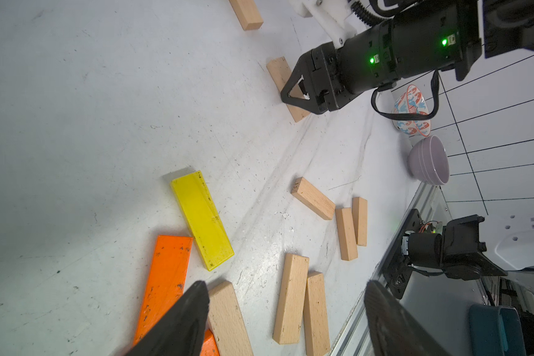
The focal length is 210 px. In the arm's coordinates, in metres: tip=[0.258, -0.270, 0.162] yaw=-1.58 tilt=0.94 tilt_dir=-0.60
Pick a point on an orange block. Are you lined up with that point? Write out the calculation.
Orange block: pixel (166, 281)
Where the gripper would land if it went straight down: (196, 259)
Error right in the image ≈ -0.026 m
Error up in the image ≈ -0.013 m
Image right, in the arm's axes = (cos(yaw), sin(yaw)) = (cos(-1.58), sin(-1.58)) = (-0.009, -1.000)
Image up, in the arm's axes = (-sin(yaw), cos(yaw)) = (1.000, -0.009)
Move = error right * image right + error up * image up = -0.026 * (-0.009, -1.000) + (-0.013) * (1.000, -0.009) = (-0.013, 0.026) m
Goal = tip + move = (0.258, -0.270) + (-0.013, 0.026) = (0.245, -0.244) m
Distance to move = sqrt((-0.013)^2 + 0.026^2) = 0.029 m
Lined up (within 0.02 m)? 0.029 >= 0.02, so no
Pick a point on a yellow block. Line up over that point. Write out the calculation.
Yellow block: pixel (190, 190)
Where the gripper would land if it went straight down: (196, 259)
Error right in the image ≈ -0.015 m
Error up in the image ≈ 0.061 m
Image right, in the arm's axes = (cos(yaw), sin(yaw)) = (cos(-1.58), sin(-1.58)) = (-0.009, -1.000)
Image up, in the arm's axes = (-sin(yaw), cos(yaw)) = (1.000, -0.009)
Move = error right * image right + error up * image up = -0.015 * (-0.009, -1.000) + 0.061 * (1.000, -0.009) = (0.061, 0.014) m
Goal = tip + move = (0.258, -0.270) + (0.061, 0.014) = (0.319, -0.256) m
Distance to move = sqrt(0.061^2 + 0.014^2) = 0.063 m
Lined up before moving (within 0.02 m)? 0.063 >= 0.02, so no
